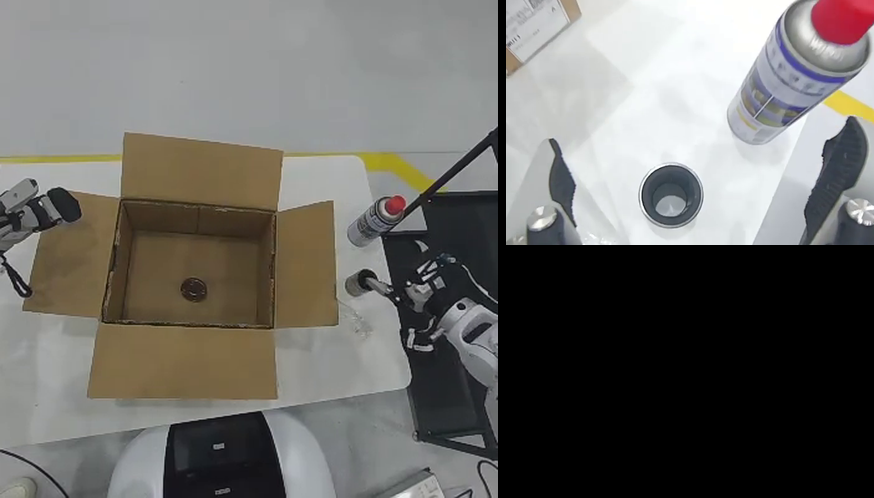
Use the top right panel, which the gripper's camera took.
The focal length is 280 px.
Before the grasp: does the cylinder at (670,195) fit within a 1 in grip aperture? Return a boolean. false
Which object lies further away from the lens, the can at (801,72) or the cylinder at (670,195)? the cylinder
